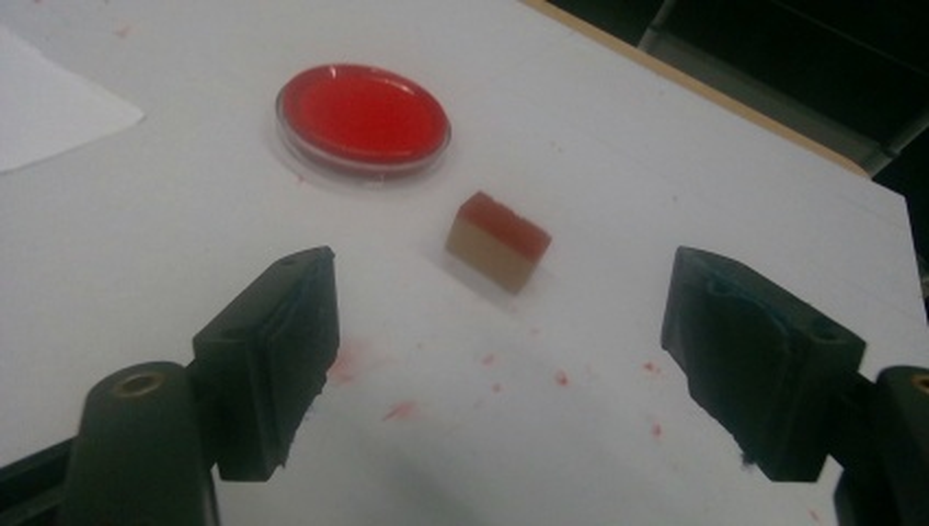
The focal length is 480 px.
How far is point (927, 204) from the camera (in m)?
1.408
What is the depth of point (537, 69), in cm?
33.6
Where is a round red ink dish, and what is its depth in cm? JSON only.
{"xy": [362, 121], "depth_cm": 21.5}
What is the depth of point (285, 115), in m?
0.203
